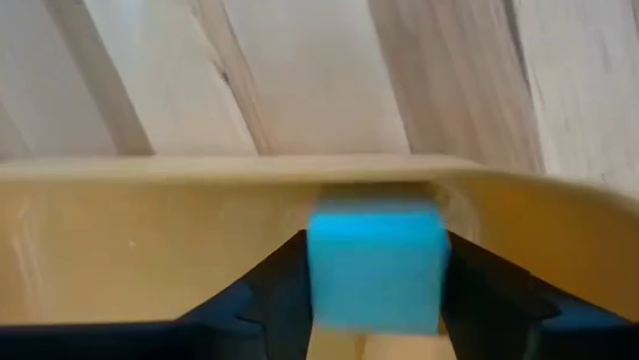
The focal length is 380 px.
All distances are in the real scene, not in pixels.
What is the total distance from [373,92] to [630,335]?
0.10m

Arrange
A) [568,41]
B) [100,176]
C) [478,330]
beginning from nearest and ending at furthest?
[478,330]
[568,41]
[100,176]

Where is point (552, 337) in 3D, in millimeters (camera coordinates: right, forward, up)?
(33, 52, -22)

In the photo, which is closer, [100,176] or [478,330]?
[478,330]

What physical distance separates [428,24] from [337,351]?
124 millimetres

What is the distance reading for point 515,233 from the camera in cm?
13.9

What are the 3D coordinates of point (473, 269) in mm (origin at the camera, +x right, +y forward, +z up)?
(32, 78, -19)

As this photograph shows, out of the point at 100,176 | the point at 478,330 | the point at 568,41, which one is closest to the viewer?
the point at 478,330

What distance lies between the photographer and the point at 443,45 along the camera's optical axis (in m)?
0.12

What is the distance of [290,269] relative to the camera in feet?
0.26

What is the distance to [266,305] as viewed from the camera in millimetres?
65

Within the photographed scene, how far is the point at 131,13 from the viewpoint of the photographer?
0.433 ft

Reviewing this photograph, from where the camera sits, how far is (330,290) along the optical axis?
9.3 cm

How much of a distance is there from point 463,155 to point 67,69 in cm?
14.4

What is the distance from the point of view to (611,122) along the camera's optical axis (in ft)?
0.41

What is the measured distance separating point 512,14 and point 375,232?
8.7 cm

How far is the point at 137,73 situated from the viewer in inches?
5.43

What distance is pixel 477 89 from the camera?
5.01 inches

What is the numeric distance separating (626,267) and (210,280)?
0.16 m

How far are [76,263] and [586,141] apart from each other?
0.656ft

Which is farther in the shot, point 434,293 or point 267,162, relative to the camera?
point 267,162

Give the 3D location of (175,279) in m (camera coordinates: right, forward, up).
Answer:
(-0.058, 0.157, -0.040)

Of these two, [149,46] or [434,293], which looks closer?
[434,293]
